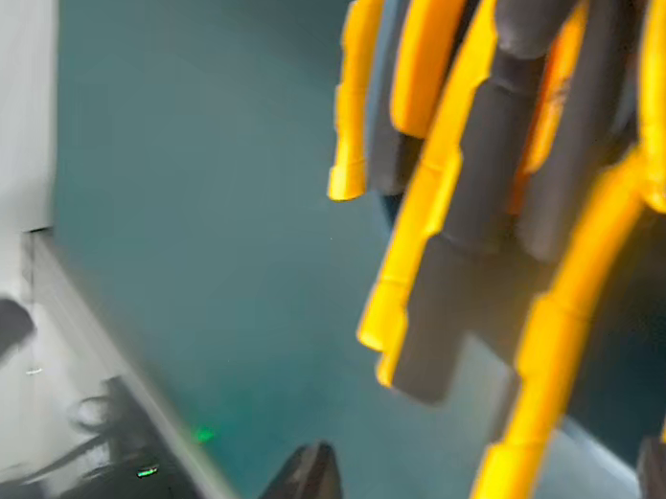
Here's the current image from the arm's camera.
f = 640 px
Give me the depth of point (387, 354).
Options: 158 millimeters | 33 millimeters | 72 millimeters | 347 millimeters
158 millimeters
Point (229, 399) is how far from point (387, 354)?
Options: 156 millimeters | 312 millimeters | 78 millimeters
312 millimeters
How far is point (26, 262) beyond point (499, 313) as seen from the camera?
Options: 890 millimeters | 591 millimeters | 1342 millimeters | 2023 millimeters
591 millimeters
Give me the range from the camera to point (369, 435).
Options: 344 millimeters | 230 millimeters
344 millimeters
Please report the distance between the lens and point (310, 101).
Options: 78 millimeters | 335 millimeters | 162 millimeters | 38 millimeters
335 millimeters
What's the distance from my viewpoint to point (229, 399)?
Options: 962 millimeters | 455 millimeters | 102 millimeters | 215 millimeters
455 millimeters
